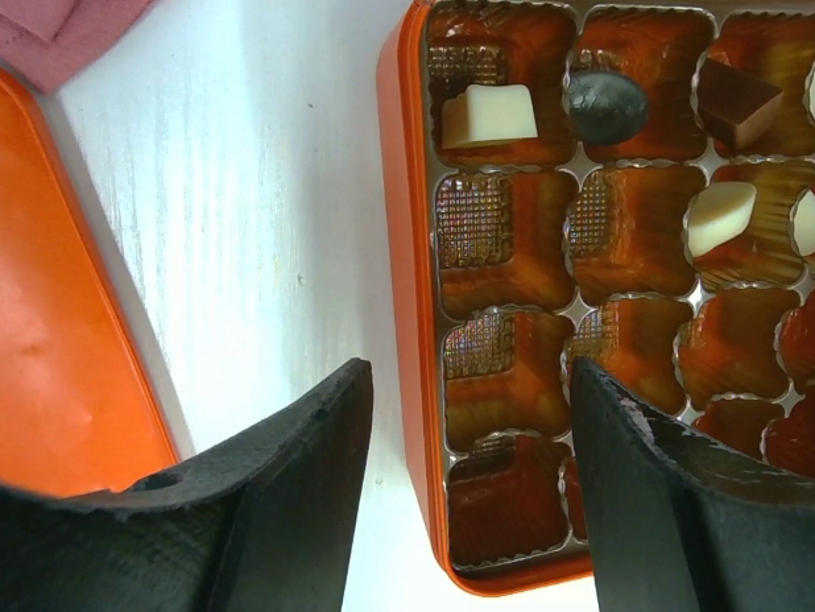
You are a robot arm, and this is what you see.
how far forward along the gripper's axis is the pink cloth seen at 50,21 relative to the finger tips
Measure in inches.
Approximately 3.0 in

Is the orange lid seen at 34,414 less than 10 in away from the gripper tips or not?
Yes

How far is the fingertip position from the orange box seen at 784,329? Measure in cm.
Approximately 13.8 cm

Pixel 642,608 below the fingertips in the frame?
Yes

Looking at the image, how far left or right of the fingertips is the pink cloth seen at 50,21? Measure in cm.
11.4 cm left

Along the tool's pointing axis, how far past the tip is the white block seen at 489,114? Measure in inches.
Approximately 2.4 in

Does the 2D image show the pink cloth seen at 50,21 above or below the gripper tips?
Above

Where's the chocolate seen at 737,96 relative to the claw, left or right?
Right

